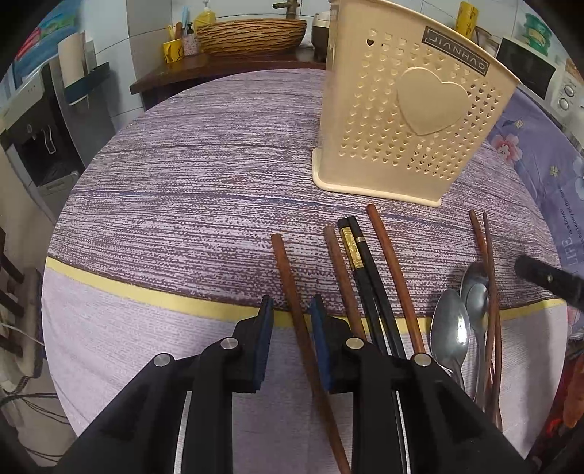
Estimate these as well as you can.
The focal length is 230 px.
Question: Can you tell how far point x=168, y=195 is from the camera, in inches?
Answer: approximately 6.8 inches

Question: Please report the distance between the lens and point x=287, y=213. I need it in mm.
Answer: approximately 167 millimeters

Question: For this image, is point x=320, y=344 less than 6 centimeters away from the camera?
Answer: no

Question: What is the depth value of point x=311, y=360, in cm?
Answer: approximately 11.4 centimeters

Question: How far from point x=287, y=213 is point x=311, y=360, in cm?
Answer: approximately 10.4 centimeters

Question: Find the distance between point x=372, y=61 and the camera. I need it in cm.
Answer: approximately 8.9 centimeters

